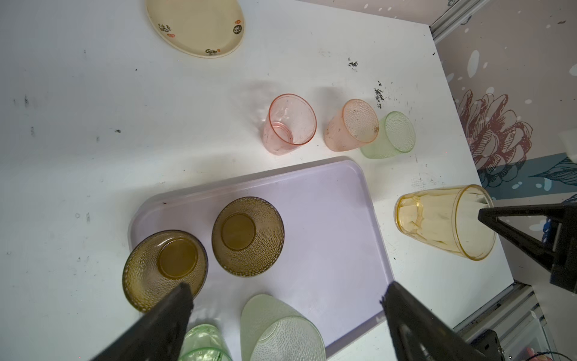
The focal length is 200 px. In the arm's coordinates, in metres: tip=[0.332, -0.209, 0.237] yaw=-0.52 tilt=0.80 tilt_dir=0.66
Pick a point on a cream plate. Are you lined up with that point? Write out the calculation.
Cream plate: pixel (201, 26)
Going straight down, the gripper lands at: (231, 252)
Error right in the image ~ -0.073 m
Error up in the image ~ 0.344 m
Image right, in the arm's axes = (cos(yaw), sin(yaw)) = (cos(-0.52), sin(-0.52)) = (0.868, -0.497)
Image up, in the arm's axes = (-sin(yaw), cos(yaw)) = (0.497, 0.868)
Move = error right * image right + error up * image up = -0.073 * (0.868, -0.497) + 0.344 * (0.497, 0.868) = (0.108, 0.335) m
Goal = tip + move = (0.332, -0.209) + (0.108, 0.335) = (0.440, 0.126) m
Distance to move = sqrt(0.108**2 + 0.335**2) = 0.352 m
Lined up (within 0.02 m)? 0.352 >= 0.02, so no
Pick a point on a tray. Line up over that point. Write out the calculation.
Tray: pixel (329, 275)
Going straight down, the gripper lands at: (231, 252)
Error right in the image ~ 0.164 m
Error up in the image ~ -0.039 m
Image right, in the arm's axes = (cos(yaw), sin(yaw)) = (cos(-0.52), sin(-0.52)) = (0.868, -0.497)
Image up, in the arm's axes = (-sin(yaw), cos(yaw)) = (0.497, 0.868)
Move = error right * image right + error up * image up = 0.164 * (0.868, -0.497) + (-0.039) * (0.497, 0.868) = (0.123, -0.115) m
Goal = tip + move = (0.332, -0.209) + (0.123, -0.115) = (0.455, -0.324) m
Distance to move = sqrt(0.123**2 + (-0.115)**2) = 0.168 m
Lined up before the move (within 0.02 m)? 0.168 >= 0.02, so no
